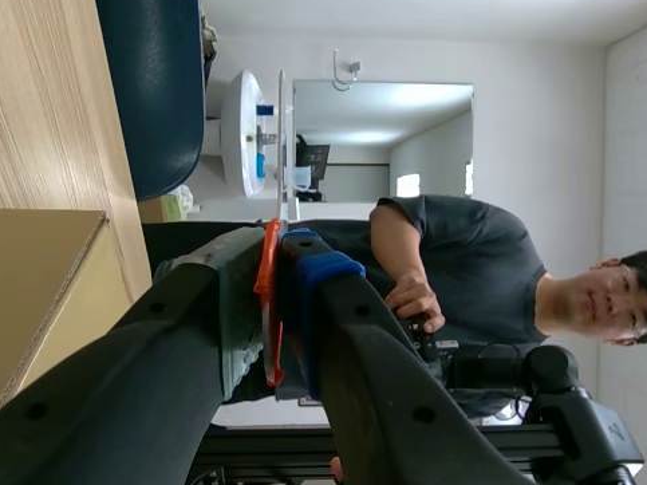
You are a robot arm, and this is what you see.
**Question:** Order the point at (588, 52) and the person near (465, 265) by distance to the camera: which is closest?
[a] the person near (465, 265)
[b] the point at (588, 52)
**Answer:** [a]

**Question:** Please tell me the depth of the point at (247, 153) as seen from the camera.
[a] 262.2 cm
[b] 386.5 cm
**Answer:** [a]

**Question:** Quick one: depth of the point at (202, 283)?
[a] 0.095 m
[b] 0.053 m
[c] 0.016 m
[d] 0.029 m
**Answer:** [a]

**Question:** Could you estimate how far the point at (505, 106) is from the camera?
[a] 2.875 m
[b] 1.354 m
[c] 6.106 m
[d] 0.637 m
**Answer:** [a]

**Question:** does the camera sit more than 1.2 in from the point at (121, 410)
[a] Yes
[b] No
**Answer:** [a]

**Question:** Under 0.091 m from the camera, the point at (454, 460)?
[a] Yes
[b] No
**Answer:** [a]

